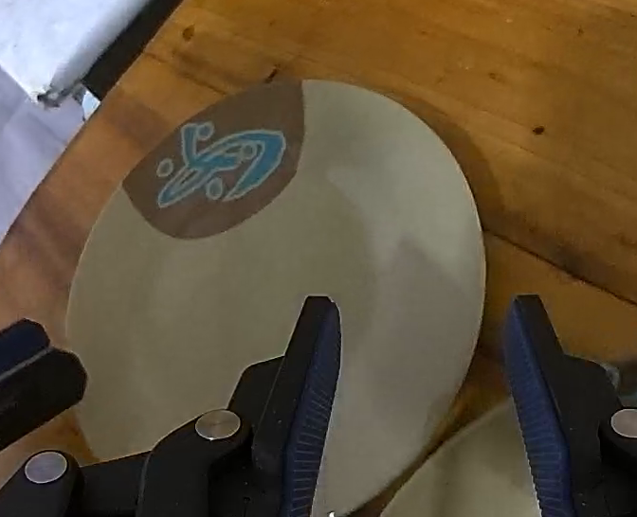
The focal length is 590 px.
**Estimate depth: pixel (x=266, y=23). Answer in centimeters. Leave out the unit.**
25.0

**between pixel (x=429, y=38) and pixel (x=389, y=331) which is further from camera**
pixel (x=429, y=38)

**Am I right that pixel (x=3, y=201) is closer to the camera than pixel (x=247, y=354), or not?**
No.

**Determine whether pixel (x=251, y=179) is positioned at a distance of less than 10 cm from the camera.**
No.

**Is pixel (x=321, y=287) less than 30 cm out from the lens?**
Yes.

